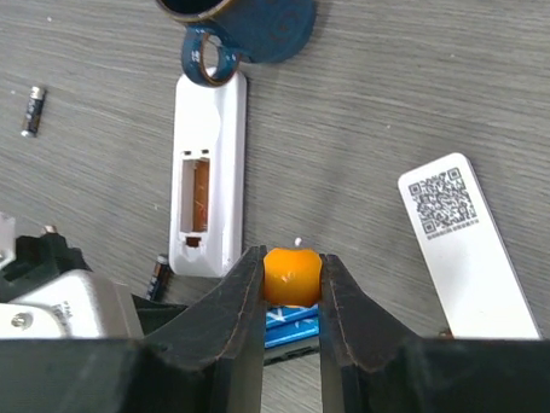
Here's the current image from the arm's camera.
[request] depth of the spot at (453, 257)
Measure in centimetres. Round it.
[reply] 22 centimetres
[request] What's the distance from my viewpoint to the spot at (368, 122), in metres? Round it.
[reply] 0.26 metres
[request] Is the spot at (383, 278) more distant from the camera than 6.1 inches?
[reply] Yes
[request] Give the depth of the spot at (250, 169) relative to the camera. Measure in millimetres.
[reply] 300 millimetres
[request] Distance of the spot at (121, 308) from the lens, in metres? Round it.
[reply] 0.16 metres
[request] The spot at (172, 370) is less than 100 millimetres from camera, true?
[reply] Yes
